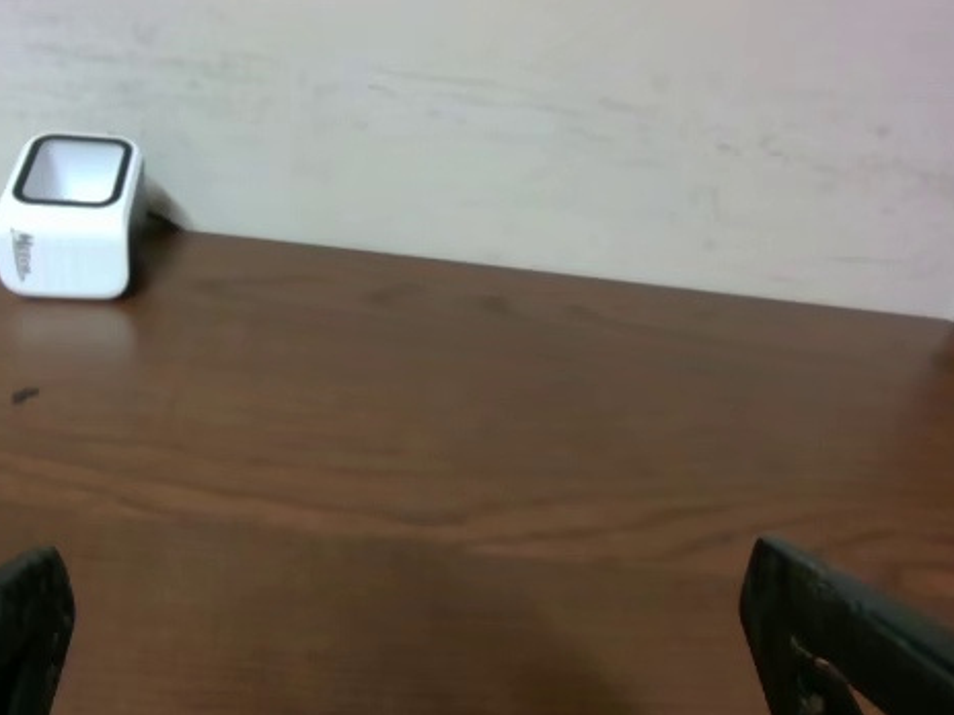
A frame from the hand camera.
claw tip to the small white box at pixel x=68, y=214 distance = 0.439 meters
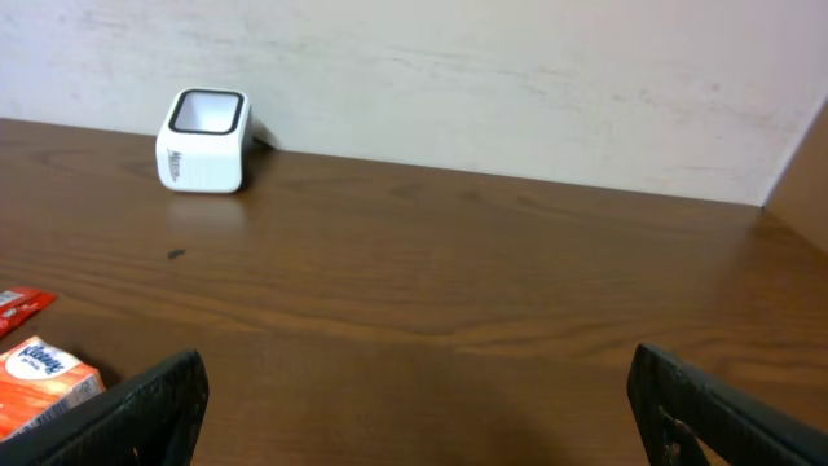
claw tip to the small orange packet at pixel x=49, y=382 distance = 0.243 meters
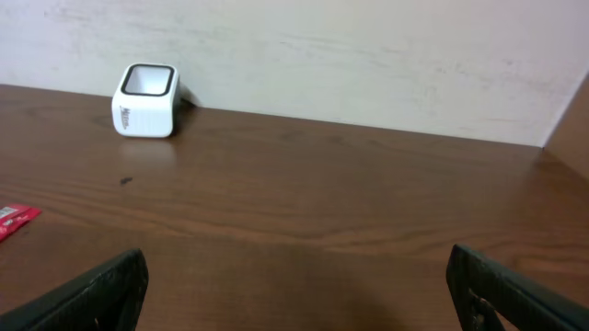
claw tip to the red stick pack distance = 0.352 meters
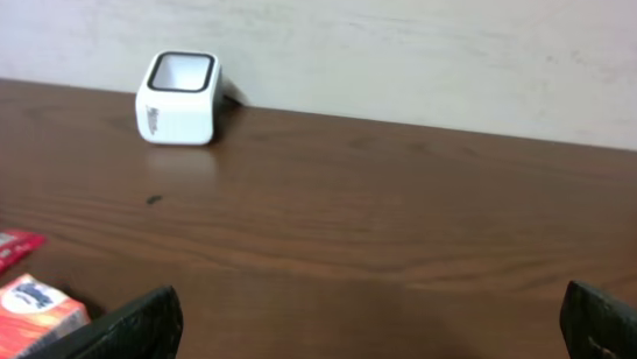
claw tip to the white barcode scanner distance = 0.445 meters
